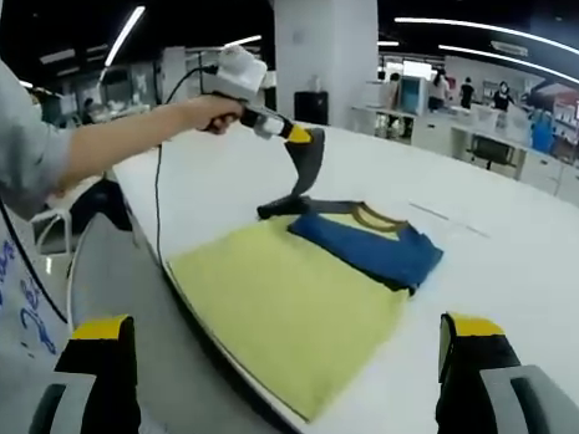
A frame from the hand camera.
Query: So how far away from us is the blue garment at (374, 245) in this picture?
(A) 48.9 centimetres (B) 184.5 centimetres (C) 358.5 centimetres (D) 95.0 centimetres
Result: (A) 48.9 centimetres
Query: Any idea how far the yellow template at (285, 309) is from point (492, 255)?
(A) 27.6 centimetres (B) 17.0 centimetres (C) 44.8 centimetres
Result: (C) 44.8 centimetres
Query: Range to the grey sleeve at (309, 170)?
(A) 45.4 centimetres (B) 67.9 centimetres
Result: (A) 45.4 centimetres
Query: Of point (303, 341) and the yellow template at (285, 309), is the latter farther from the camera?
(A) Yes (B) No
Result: (A) Yes
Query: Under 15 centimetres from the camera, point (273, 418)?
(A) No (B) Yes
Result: (A) No
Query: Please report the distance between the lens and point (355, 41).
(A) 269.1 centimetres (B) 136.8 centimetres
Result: (A) 269.1 centimetres
